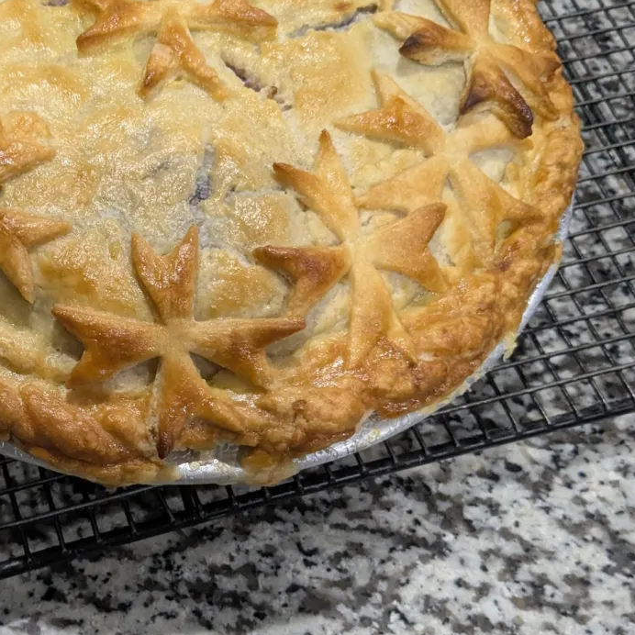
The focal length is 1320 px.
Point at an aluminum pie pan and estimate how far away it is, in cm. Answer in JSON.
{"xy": [178, 464], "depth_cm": 37.0}
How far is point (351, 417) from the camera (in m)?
0.369
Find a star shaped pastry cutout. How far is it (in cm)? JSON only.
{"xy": [173, 341], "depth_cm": 36.4}
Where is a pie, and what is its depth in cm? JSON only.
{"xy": [163, 137], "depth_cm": 38.3}
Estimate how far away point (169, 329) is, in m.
0.365
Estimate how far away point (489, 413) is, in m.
0.447
